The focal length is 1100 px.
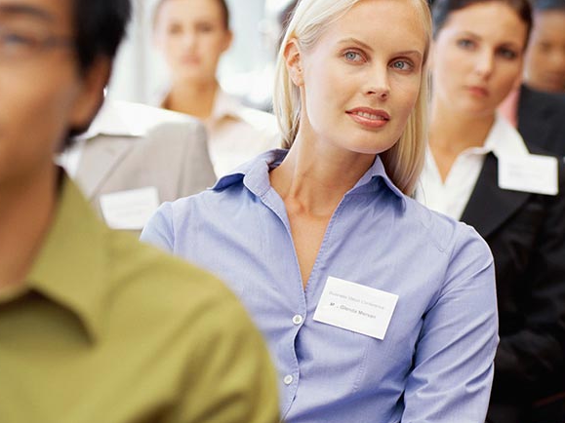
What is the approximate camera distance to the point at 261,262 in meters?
2.19

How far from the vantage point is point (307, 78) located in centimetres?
236

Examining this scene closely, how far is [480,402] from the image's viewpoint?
2.15m

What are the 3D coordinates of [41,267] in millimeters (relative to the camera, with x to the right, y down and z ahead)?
(-270, 63, 1224)

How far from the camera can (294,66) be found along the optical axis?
2.46m

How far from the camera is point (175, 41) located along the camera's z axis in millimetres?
4564

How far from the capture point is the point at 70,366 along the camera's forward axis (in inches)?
47.3

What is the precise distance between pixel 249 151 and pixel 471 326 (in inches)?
83.8

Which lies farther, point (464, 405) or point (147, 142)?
point (147, 142)

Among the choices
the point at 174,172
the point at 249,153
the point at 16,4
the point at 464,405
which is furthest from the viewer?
the point at 249,153

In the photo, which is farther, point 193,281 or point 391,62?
point 391,62

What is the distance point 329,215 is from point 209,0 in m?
2.55

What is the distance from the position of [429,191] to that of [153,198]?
2.66 ft

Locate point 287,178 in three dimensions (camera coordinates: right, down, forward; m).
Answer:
(0.01, -0.07, 2.34)

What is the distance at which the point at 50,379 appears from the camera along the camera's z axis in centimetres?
119

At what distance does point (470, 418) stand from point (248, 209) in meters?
0.60

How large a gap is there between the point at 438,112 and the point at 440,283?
1285mm

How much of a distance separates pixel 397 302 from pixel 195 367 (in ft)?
3.17

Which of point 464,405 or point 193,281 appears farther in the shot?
point 464,405

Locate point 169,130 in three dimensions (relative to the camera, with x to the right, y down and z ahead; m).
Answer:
(-0.34, -0.25, 3.34)

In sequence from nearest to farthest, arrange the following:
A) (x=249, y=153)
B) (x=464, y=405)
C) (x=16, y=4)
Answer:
(x=16, y=4)
(x=464, y=405)
(x=249, y=153)

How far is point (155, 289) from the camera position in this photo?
1266 mm

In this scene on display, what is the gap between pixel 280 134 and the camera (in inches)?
100
